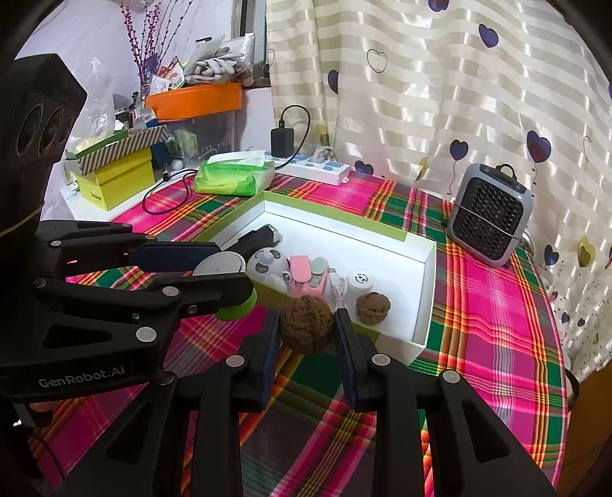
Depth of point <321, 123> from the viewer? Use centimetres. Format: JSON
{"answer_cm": 47.8}
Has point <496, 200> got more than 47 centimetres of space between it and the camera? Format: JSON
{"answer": false}
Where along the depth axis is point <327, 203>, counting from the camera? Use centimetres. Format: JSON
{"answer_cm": 38.3}
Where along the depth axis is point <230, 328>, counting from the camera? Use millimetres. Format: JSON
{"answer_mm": 197}
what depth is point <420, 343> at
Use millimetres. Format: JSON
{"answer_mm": 162}
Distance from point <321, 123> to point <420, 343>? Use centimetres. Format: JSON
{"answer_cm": 49.3}
